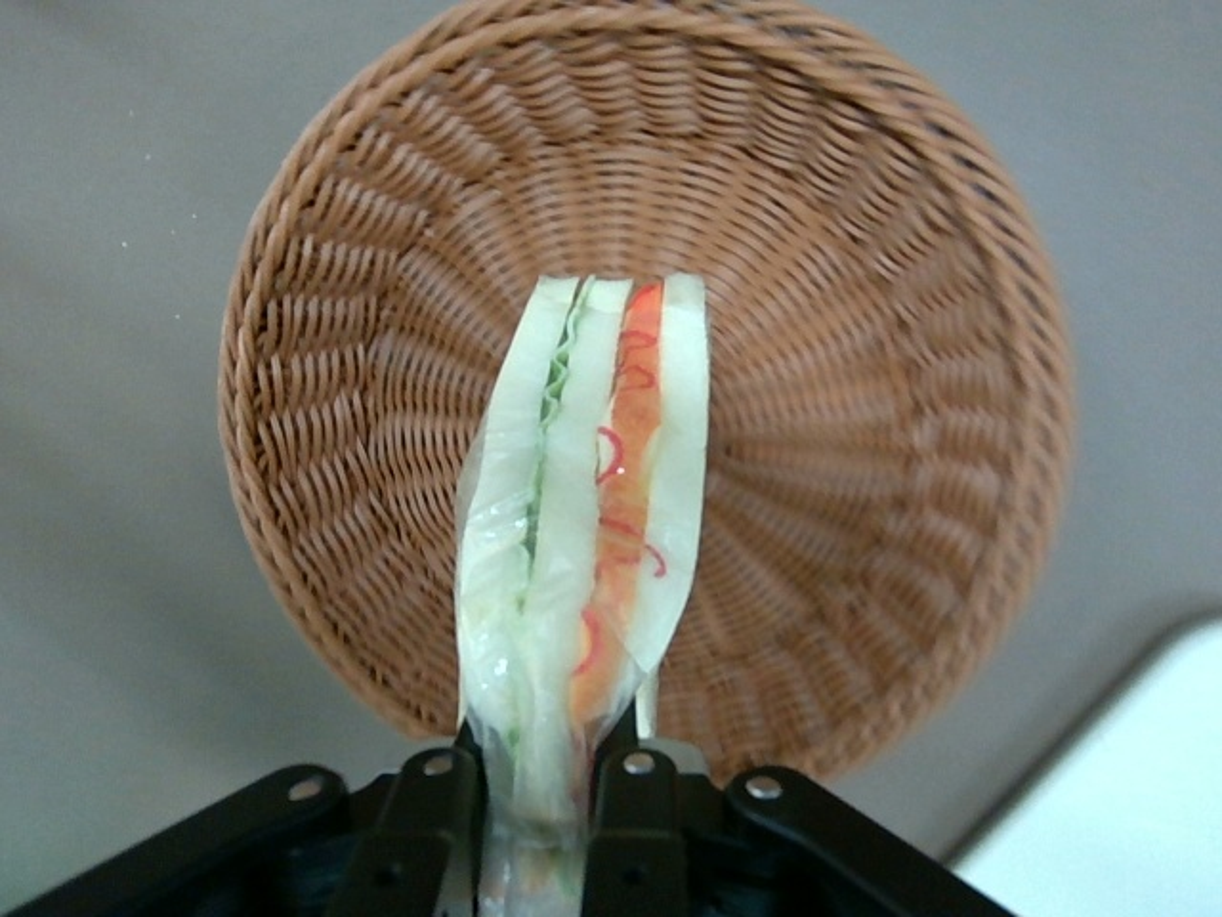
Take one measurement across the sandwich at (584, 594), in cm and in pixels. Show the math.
True size ≈ 4.3 cm
Endpoints: (457, 588), (686, 600)
Size in pixels = √((686 − 457)² + (600 − 588)²) = 229 px
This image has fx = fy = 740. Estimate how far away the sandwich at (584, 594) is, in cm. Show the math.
Distance from the camera = focal length × true size ÷ size in pixels = 740 × 4.3 ÷ 229 = 13.9 cm
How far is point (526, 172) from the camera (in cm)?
27.6
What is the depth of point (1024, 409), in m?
0.231
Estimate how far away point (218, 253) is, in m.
0.313
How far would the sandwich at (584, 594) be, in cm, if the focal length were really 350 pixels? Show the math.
Distance from the camera = focal length × true size ÷ size in pixels = 350 × 4.3 ÷ 229 = 6.6 cm
